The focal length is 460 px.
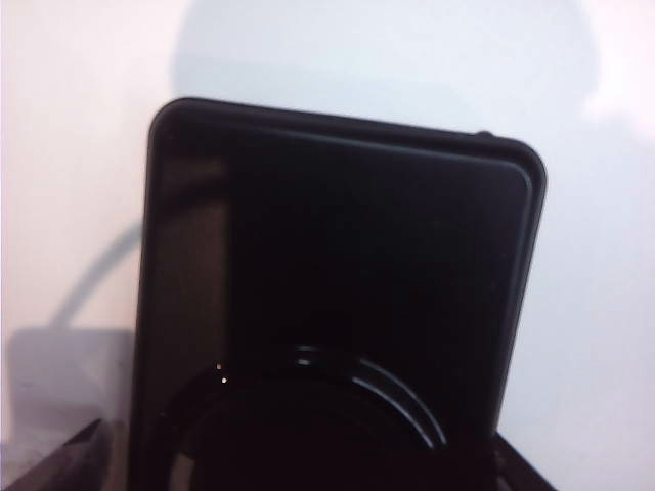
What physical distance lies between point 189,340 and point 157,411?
0.01 metres

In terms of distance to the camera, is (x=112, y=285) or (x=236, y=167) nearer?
(x=236, y=167)

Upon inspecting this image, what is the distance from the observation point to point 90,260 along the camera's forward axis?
0.10m

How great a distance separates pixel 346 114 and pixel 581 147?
0.05 metres

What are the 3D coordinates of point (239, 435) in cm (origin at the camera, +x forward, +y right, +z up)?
(8.0, -1.6, -3.3)

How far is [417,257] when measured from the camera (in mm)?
78

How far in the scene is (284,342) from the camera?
8.2cm

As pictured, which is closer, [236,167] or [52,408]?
[236,167]

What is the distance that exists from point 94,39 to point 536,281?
101 mm

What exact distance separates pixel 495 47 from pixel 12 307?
0.11 m

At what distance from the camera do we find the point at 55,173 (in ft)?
0.32

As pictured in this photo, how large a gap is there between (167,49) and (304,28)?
0.089 ft

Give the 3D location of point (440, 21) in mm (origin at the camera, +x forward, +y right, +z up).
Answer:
(88, 20, 42)

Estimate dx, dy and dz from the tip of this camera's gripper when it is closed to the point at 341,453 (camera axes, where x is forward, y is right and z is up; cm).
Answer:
(-1.7, 1.0, 0.2)

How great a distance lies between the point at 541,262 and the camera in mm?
96

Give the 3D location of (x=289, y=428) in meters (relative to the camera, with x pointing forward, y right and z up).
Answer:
(0.079, -0.008, -0.031)

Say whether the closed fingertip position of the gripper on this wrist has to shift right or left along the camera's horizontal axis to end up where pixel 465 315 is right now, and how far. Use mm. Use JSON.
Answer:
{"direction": "right", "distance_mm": 32}

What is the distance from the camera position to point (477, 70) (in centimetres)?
9.0

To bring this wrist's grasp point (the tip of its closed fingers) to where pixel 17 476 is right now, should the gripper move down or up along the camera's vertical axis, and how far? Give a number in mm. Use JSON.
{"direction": "down", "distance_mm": 18}

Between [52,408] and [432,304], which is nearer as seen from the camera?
[432,304]

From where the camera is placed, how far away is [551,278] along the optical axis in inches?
3.81

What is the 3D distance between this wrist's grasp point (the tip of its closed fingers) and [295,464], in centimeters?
1.6

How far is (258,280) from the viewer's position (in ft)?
0.26

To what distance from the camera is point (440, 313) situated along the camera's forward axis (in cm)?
8.0

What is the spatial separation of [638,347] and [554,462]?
0.03m
